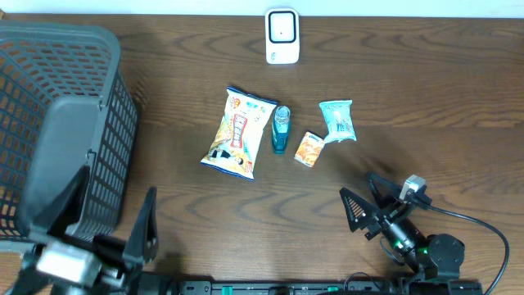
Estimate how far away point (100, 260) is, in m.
0.411
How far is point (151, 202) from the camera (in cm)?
40.6
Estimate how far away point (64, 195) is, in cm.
39.3
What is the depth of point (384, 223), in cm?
65.6
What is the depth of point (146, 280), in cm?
69.5
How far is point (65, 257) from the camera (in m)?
0.377
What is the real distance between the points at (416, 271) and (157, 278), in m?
0.473
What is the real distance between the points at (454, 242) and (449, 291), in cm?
10.3
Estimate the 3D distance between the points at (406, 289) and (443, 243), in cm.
11.2
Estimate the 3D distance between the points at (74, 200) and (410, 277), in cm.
54.8
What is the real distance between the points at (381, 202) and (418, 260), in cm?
15.5
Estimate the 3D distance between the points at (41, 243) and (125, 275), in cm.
9.4
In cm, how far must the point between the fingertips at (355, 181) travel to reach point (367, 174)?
4.7
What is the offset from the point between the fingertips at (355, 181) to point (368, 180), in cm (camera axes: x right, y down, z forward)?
3.5, 0.1, 3.4
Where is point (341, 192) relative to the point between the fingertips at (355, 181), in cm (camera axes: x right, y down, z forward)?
-3.5, 1.8, -3.5
